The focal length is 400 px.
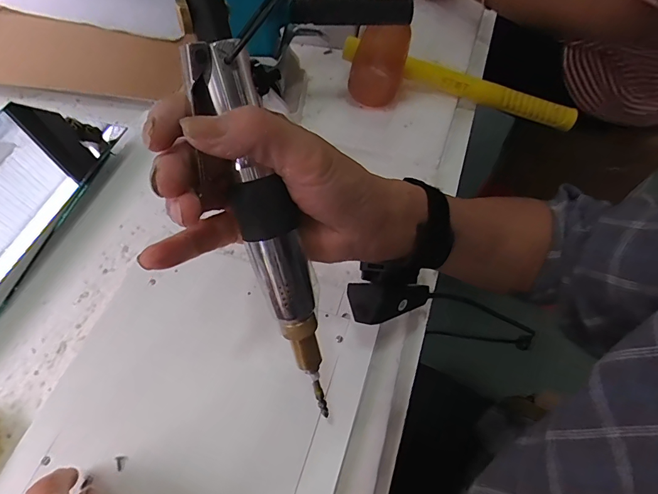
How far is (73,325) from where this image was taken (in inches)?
15.59

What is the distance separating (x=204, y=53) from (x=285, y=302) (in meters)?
0.138

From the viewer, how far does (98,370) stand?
370mm

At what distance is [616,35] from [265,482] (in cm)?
72.3

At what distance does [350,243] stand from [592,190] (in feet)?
2.717

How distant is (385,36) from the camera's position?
49.0 centimetres

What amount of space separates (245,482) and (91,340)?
20.2cm

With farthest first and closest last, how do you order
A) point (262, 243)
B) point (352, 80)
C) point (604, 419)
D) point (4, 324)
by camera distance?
point (352, 80)
point (4, 324)
point (604, 419)
point (262, 243)

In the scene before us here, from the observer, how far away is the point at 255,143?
188 millimetres

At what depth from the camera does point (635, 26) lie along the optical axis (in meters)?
0.551

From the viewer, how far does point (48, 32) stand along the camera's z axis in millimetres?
661

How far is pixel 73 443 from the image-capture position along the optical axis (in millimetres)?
330

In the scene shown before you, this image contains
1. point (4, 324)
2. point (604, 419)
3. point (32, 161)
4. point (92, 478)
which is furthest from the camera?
point (32, 161)

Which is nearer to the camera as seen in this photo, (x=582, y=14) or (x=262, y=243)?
(x=262, y=243)

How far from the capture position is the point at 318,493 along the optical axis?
0.307 m

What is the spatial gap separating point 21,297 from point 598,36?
82.1 cm

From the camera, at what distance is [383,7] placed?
432 millimetres

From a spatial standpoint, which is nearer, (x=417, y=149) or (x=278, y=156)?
(x=278, y=156)

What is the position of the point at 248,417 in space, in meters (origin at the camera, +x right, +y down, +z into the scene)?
(-0.068, 0.144, 0.340)

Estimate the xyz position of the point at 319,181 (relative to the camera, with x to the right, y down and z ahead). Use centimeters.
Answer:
(-0.5, -3.4, 21.0)

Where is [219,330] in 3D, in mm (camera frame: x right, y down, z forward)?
(-102, 78, 373)

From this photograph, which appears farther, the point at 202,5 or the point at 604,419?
the point at 604,419

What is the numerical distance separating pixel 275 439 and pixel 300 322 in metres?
0.138
